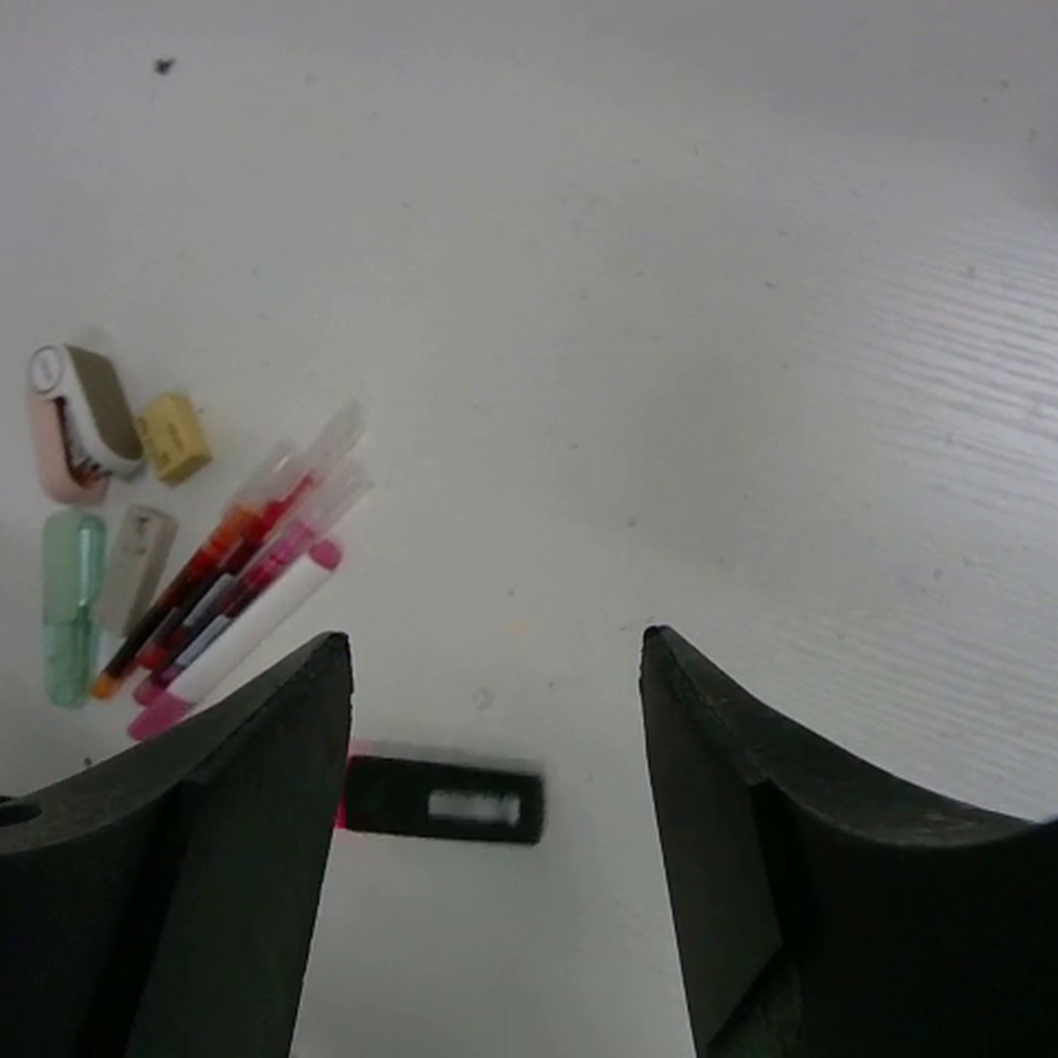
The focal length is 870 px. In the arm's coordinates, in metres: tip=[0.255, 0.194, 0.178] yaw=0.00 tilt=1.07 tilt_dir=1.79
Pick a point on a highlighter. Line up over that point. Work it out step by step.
Highlighter: pixel (73, 534)
Going straight down, the gripper lands at: (686, 658)
Gap right in the picture: about -0.261 m
Gap up in the picture: about 0.056 m
Picture right, in the arm's axes = (cos(yaw), sin(yaw)) = (cos(0.00), sin(0.00)) = (1.000, 0.000)
Picture up, in the arm's axes = (-sin(yaw), cos(yaw)) = (0.000, 1.000)
Move = gap right * picture right + gap up * picture up = -0.261 * (1.000, 0.000) + 0.056 * (0.000, 1.000) = (-0.261, 0.056) m
Goal = tip + move = (0.255, 0.194) + (-0.261, 0.056) = (-0.006, 0.250) m
Length of the move = sqrt((-0.261)^2 + 0.056^2) = 0.267 m
Lined up before moving (within 0.02 m)? 0.267 >= 0.02, so no
